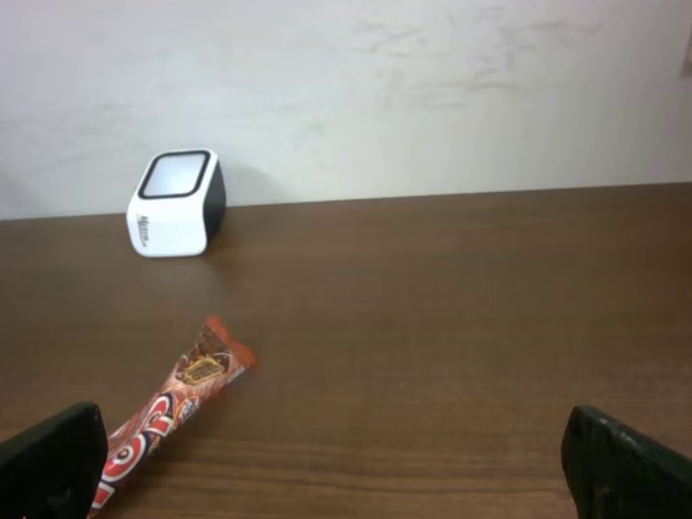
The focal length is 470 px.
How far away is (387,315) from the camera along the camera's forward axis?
402mm

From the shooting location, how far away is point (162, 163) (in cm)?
56.3

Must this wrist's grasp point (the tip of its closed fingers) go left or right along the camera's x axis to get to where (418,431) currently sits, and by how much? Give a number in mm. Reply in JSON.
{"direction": "right", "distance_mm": 48}

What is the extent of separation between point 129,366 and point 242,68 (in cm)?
37.2

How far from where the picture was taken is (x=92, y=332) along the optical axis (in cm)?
41.7

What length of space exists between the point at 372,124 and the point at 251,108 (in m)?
0.15

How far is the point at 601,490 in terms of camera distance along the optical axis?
0.08 meters

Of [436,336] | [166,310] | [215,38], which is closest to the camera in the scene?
[436,336]

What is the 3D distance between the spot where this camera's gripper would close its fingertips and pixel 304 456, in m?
0.21

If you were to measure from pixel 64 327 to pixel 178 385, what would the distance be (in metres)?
0.19

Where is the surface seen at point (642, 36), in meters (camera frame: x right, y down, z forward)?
(0.322, -0.242, 0.513)

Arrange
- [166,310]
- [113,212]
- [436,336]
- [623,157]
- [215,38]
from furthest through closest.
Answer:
[113,212] > [623,157] > [215,38] > [166,310] > [436,336]

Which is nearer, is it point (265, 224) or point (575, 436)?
point (575, 436)

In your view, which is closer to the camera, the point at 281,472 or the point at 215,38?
the point at 281,472

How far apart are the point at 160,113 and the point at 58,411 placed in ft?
1.30

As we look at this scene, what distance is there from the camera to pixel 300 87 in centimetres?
56.4

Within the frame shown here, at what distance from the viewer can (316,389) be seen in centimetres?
33.2

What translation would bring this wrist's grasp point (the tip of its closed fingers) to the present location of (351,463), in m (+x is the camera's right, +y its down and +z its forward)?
(0.006, 0.087, 0.183)

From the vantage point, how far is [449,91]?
55.6 cm

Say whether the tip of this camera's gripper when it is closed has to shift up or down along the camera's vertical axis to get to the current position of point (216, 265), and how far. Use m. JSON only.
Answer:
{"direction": "up", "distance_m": 0.027}

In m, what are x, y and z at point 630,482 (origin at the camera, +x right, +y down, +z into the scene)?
(0.046, 0.036, 0.076)

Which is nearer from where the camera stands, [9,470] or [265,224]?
[9,470]

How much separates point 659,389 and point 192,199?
1.479 ft

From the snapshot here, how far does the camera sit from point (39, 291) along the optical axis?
0.49 metres

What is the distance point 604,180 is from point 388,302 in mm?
367

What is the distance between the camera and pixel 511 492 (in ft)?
0.84

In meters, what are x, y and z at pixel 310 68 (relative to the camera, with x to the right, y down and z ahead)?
(-0.042, -0.227, 0.553)
